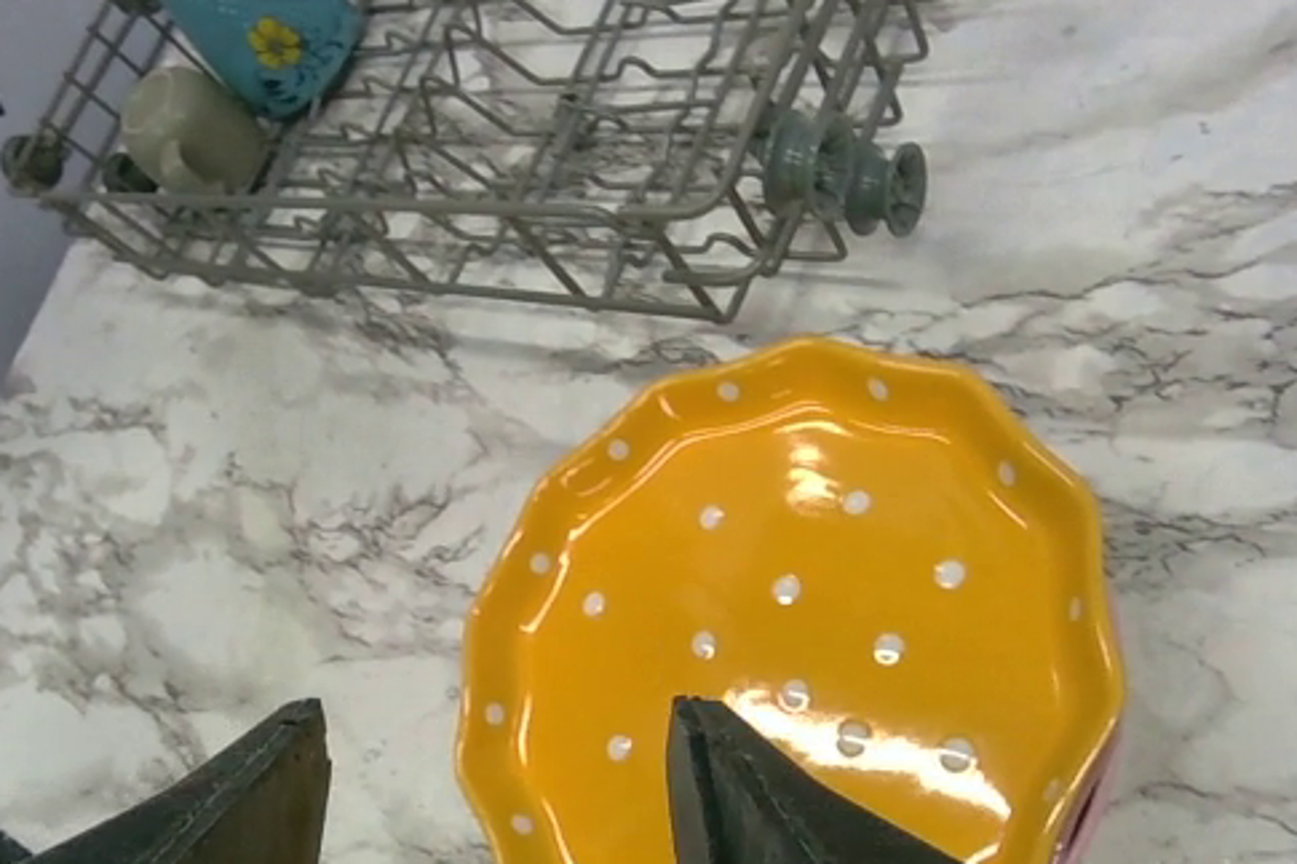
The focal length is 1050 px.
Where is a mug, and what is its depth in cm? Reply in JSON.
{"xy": [188, 129], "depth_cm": 55.7}
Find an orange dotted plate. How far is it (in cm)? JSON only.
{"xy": [816, 536], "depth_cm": 30.8}
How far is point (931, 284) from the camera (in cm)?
37.0
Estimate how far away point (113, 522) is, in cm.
56.5
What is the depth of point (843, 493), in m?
0.307
